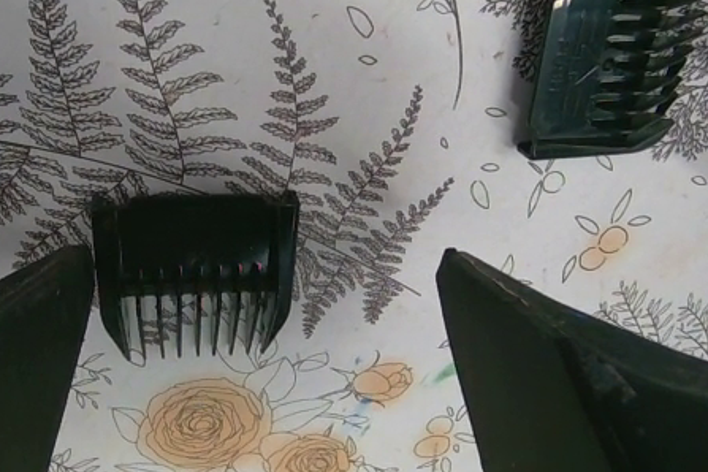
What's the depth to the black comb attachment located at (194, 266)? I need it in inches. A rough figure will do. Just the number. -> 6
